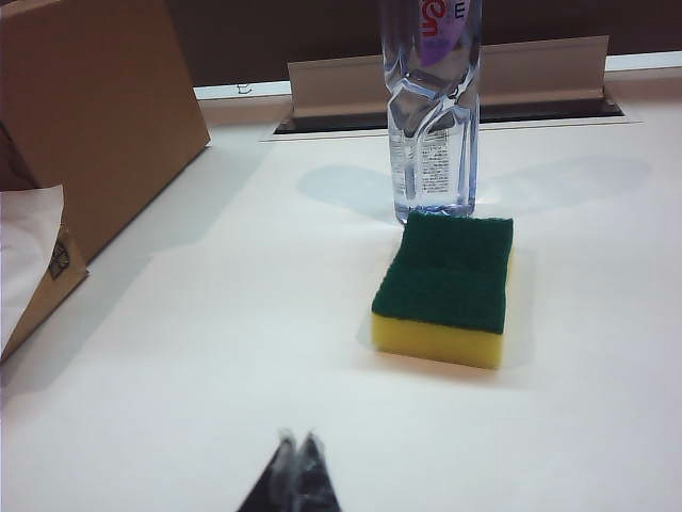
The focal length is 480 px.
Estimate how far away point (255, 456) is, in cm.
22.9
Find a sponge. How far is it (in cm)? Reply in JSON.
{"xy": [439, 304], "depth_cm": 26.0}
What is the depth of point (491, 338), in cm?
24.3
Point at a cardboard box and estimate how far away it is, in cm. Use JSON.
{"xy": [102, 122], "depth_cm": 39.3}
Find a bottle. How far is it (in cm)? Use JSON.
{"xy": [429, 36], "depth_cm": 28.0}
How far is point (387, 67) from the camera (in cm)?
30.9
